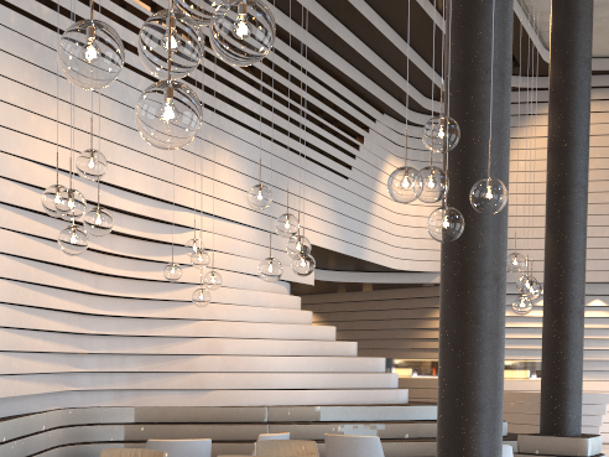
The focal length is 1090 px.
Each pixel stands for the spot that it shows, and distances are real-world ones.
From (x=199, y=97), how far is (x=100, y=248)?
7.48 ft

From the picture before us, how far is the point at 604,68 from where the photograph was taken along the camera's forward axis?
18280 mm

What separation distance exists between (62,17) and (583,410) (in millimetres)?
12350

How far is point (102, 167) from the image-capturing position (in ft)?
19.1

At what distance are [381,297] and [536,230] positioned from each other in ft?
10.7

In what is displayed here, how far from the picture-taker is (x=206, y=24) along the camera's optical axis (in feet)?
9.69

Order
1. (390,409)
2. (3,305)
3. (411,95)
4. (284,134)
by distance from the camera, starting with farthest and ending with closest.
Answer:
(411,95)
(284,134)
(390,409)
(3,305)

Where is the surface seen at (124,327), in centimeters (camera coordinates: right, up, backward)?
(-174, -94, -1053)

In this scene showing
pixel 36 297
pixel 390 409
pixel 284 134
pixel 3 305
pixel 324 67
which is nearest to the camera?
pixel 3 305

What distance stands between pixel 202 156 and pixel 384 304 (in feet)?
32.6

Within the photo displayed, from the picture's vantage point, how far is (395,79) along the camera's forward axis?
654 inches

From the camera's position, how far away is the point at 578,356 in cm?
1054

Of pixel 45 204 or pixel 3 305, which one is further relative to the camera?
pixel 3 305

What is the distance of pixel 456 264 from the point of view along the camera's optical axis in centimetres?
647

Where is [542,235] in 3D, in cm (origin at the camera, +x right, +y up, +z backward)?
(384, -17, -1856)

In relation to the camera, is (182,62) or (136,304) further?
(136,304)

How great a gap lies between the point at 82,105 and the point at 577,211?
4708 mm

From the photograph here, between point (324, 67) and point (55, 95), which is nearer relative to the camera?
point (55, 95)

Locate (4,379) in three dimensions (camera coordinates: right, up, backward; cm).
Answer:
(-228, -112, -809)

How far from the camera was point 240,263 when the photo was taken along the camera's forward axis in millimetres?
11982

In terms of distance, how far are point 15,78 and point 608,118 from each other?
12590 mm

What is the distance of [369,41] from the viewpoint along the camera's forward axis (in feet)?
49.8

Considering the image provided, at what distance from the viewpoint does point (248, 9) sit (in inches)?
110
